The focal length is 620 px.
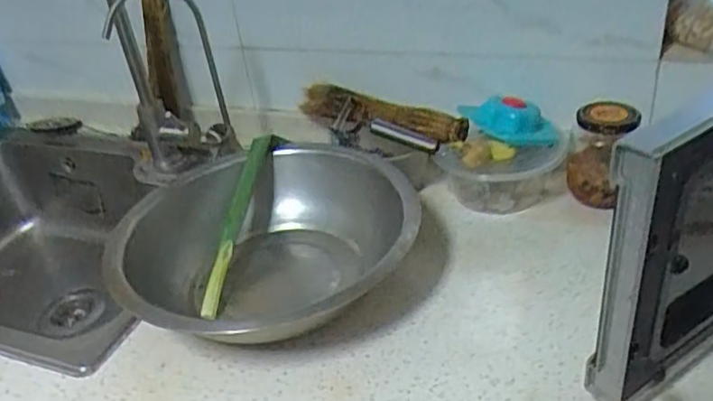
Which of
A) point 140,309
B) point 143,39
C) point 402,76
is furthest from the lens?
point 143,39

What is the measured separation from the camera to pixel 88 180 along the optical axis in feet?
4.002

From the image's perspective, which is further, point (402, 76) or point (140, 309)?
point (402, 76)

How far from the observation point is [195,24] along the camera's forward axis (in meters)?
1.096

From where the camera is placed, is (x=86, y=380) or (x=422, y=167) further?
(x=422, y=167)

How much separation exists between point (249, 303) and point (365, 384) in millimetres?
213

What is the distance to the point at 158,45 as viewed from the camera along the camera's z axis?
109.0cm

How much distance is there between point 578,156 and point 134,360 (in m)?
0.559

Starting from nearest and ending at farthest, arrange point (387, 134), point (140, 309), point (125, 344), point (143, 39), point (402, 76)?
point (140, 309)
point (125, 344)
point (387, 134)
point (402, 76)
point (143, 39)

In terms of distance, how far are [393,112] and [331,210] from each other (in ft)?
0.488

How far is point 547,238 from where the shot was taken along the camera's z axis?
72.0cm

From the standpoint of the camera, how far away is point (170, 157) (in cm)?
103.8

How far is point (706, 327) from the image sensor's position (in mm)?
530

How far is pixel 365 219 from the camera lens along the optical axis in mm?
767

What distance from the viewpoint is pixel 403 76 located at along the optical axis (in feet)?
2.962

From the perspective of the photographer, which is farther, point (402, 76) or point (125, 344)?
point (402, 76)

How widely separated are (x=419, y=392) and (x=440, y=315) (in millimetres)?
102

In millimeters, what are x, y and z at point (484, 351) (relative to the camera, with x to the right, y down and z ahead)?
(126, 149, 612)

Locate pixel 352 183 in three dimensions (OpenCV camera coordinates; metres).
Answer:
(-0.005, -0.021, 0.791)

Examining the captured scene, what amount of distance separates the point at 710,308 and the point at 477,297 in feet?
0.724

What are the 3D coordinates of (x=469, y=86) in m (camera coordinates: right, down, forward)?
(0.163, -0.164, 0.896)

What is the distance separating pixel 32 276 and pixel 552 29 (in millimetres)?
1054

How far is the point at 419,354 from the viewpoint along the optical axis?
2.015 feet
